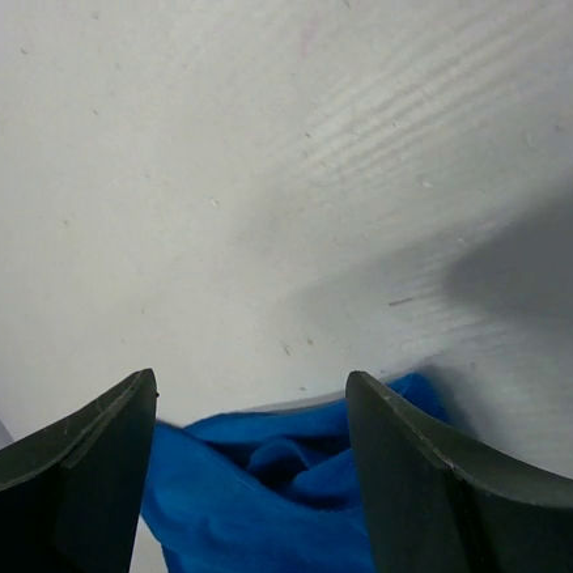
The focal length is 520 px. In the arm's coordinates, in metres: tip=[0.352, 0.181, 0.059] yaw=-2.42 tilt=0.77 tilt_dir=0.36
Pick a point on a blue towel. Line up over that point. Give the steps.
Blue towel: at (251, 500)
Where the gripper would land: (351, 308)
Gap right in the image ≈ -0.031 m
Gap up in the image ≈ -0.122 m
Image right, in the arm's axes = (cos(yaw), sin(yaw)) = (cos(-2.42), sin(-2.42)) = (-0.751, -0.661)
Image up, in the arm's axes = (-sin(yaw), cos(yaw)) = (0.661, -0.751)
Move = gap right × image right + gap up × image up = -0.031 × (-0.751, -0.661) + (-0.122) × (0.661, -0.751) = (-0.057, 0.112) m
New position = tip + move = (0.352, 0.181) + (-0.057, 0.112) = (0.295, 0.293) m
Length of the move = √((-0.057)² + 0.112²) = 0.126 m
Lined up before the move (within 0.02 m)? 0.126 ≥ 0.02, so no
